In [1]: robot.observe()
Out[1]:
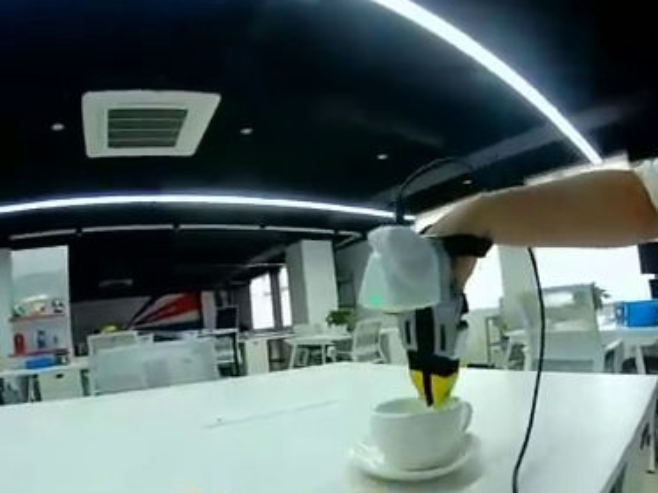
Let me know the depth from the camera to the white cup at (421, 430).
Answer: around 315 mm
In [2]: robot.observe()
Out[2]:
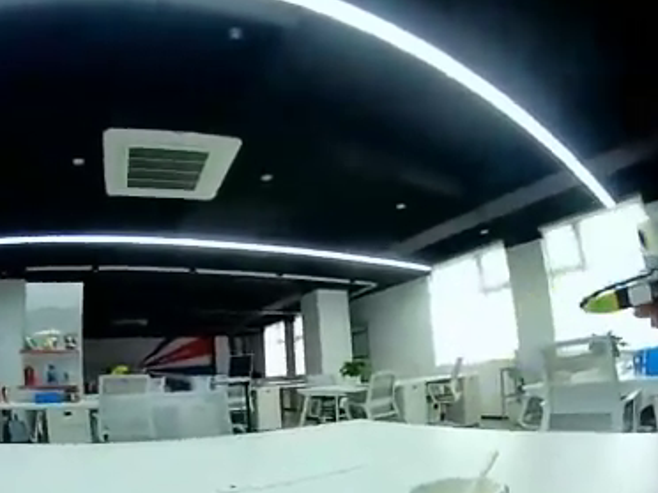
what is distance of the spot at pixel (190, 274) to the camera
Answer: around 5495 mm
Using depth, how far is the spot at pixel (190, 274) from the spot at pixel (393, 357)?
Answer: around 3712 mm
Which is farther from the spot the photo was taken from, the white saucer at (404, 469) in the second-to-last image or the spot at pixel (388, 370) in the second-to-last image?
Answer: the spot at pixel (388, 370) in the second-to-last image
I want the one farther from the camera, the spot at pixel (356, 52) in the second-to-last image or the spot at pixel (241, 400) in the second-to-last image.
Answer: the spot at pixel (356, 52) in the second-to-last image
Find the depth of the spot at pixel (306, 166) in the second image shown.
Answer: around 3241 mm
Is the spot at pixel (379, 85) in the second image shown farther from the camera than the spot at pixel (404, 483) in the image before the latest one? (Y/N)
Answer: Y
